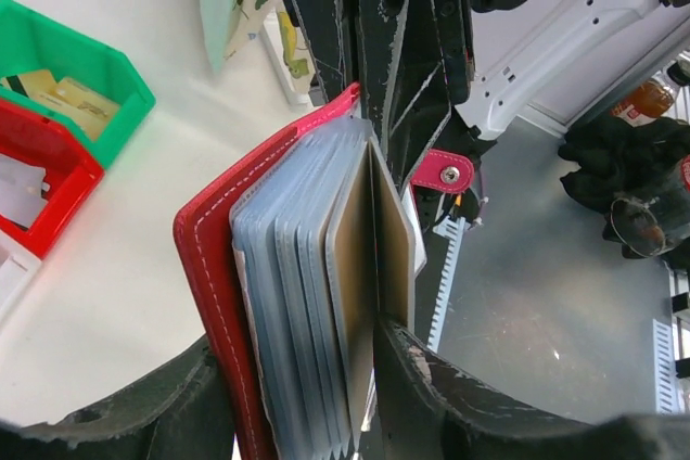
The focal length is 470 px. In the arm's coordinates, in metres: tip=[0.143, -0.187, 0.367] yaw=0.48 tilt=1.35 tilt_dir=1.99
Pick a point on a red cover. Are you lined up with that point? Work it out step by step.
Red cover: at (202, 219)
Where the gripper would land, going straight down: (307, 320)
Gap right in the image ≈ -0.037 m
Gap up in the image ≈ 0.001 m
Image right, in the arm's axes = (cos(yaw), sin(yaw)) = (cos(0.48), sin(0.48)) = (0.887, 0.462)
Image up, in the arm's axes = (-sin(yaw), cos(yaw)) = (-0.462, 0.887)
Move = gap right * image right + gap up * image up = -0.037 * (0.887, 0.462) + 0.001 * (-0.462, 0.887) = (-0.033, -0.016) m
New position = tip + move = (0.143, -0.187) + (-0.033, -0.016) = (0.110, -0.203) m
Distance to move = sqrt((-0.033)^2 + (-0.016)^2) = 0.037 m
Lined up (within 0.02 m)? 0.037 >= 0.02, so no
